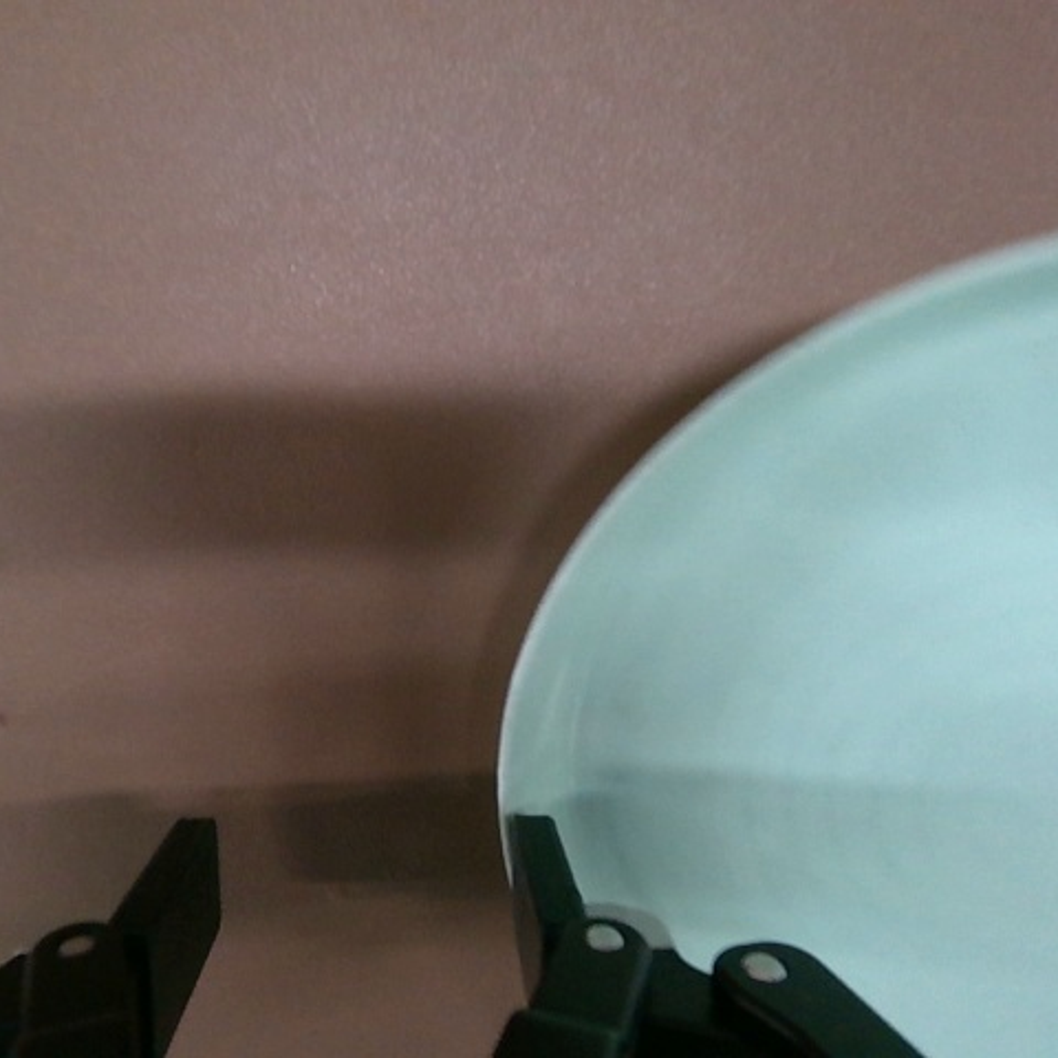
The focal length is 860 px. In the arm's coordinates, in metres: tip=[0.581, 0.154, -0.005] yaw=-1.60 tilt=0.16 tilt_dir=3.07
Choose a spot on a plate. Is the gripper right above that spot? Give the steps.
Plate: pixel (810, 715)
Going straight down, the gripper lands at: (359, 853)
Error right in the image ≈ 0.080 m
Error up in the image ≈ 0.032 m
Image right, in the arm's axes = (cos(yaw), sin(yaw)) = (cos(-1.60), sin(-1.60)) = (-0.029, -1.000)
Image up, in the arm's axes = (-sin(yaw), cos(yaw)) = (1.000, -0.029)
Move = error right × image right + error up × image up = 0.080 × (-0.029, -1.000) + 0.032 × (1.000, -0.029) = (0.030, -0.081) m
Target = tip + move = (0.581, 0.154) + (0.030, -0.081) = (0.611, 0.073) m
Length of the move = √(0.030² + (-0.081)²) = 0.086 m
Lined up (within 0.02 m)? 0.086 ≥ 0.02, so no
